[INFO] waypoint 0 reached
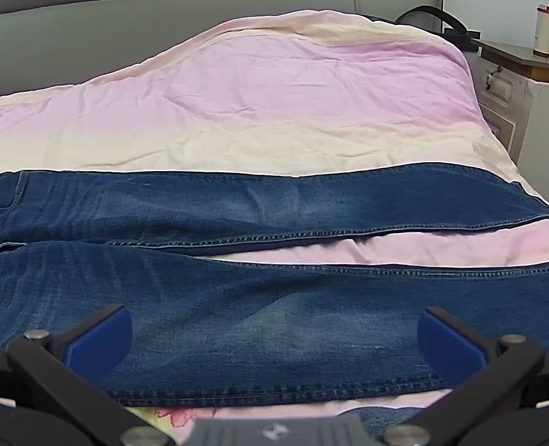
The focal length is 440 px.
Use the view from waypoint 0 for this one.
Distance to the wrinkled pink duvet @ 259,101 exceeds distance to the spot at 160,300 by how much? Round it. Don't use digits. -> forty-seven centimetres
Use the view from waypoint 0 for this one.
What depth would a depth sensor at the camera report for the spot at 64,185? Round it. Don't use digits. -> seventy centimetres
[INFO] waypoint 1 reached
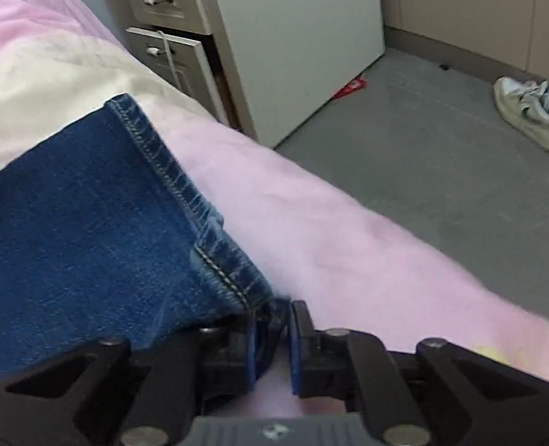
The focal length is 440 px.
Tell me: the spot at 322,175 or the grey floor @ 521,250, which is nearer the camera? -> the grey floor @ 521,250
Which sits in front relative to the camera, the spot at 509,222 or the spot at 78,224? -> the spot at 78,224
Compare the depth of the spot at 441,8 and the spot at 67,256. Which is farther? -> the spot at 441,8
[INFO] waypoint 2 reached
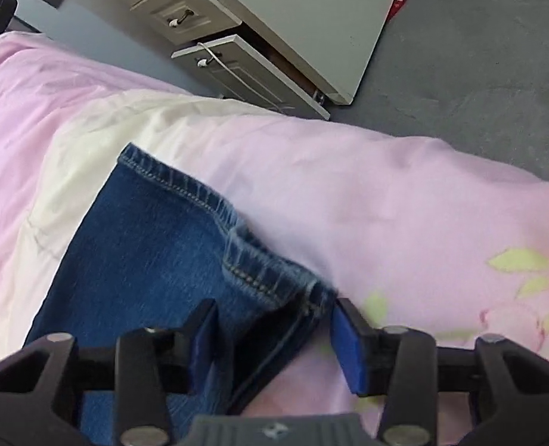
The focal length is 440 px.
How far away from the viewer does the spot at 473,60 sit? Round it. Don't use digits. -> eighty-five centimetres
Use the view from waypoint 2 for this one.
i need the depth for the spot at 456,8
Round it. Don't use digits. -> ninety-four centimetres
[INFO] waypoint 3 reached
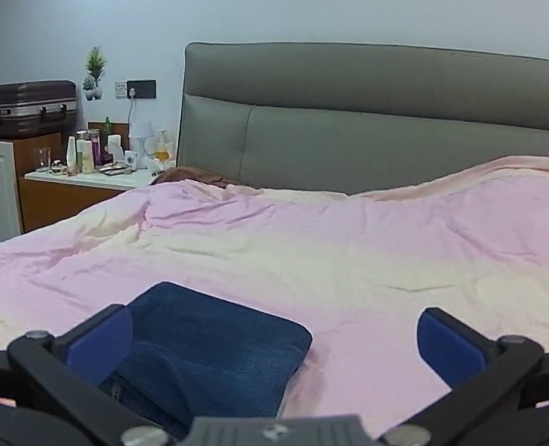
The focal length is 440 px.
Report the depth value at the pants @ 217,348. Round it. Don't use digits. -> fifty-eight centimetres
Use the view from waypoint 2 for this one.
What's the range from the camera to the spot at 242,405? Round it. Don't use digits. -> fourteen centimetres
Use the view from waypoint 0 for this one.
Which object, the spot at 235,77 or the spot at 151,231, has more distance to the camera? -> the spot at 235,77
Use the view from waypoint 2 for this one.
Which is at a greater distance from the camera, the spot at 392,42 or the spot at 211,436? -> the spot at 392,42
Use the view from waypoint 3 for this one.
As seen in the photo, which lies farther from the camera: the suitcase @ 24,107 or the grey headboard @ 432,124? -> the suitcase
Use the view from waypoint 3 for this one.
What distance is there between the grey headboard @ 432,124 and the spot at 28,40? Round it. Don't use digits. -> two hundred thirty-one centimetres
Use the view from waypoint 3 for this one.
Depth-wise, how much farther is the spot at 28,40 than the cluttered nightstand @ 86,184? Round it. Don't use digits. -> fifty-five centimetres
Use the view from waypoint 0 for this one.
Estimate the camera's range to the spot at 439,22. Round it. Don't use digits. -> one hundred thirty centimetres
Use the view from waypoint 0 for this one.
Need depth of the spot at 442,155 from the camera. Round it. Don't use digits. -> eighty-two centimetres
